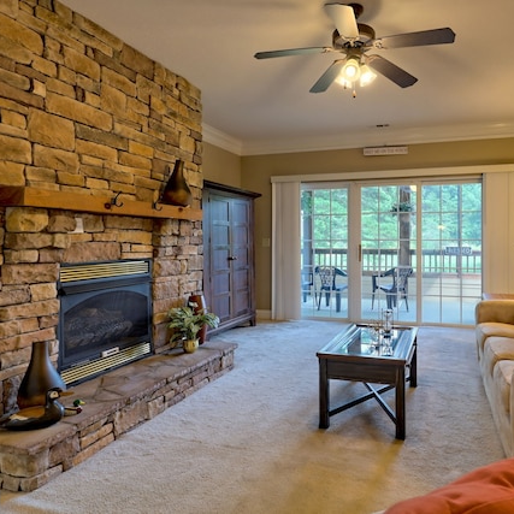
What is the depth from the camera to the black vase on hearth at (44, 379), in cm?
220.9
